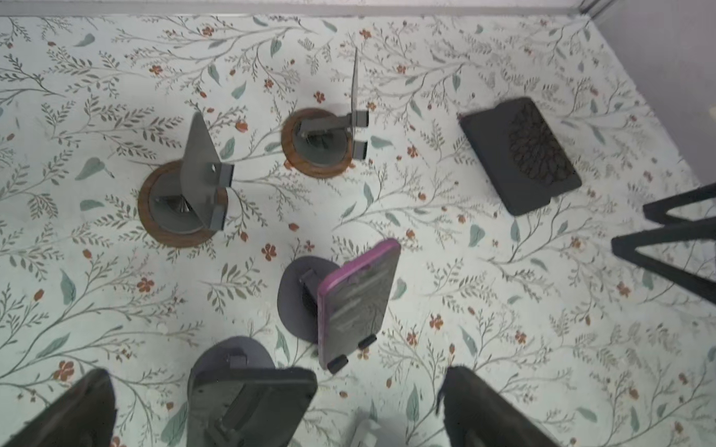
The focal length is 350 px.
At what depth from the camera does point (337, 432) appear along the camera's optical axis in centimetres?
34.8

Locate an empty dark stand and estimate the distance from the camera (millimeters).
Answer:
[246,414], 210 millimeters

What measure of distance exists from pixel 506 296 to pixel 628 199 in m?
0.28

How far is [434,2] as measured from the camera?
631 millimetres

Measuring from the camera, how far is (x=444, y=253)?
457 millimetres

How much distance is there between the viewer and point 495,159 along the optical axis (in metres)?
0.53

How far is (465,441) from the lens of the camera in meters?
0.10

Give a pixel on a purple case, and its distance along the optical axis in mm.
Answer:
(354, 306), 285 mm

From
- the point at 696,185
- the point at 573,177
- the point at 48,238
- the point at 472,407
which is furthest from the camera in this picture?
the point at 696,185

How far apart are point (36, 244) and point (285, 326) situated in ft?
0.83

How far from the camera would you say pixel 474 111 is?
558 mm

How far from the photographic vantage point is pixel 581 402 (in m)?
0.46

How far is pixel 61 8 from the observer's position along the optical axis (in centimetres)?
35.9

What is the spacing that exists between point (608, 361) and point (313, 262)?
367mm

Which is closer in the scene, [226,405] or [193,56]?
[226,405]

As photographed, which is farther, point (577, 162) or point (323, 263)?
point (577, 162)

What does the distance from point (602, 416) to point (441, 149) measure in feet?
1.07

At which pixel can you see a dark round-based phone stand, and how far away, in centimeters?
(293,296), 36.7 centimeters

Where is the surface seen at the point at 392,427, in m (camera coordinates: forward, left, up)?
(0.371, -0.028, -0.182)

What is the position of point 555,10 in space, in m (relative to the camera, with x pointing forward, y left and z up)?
(0.752, -0.378, 0.398)
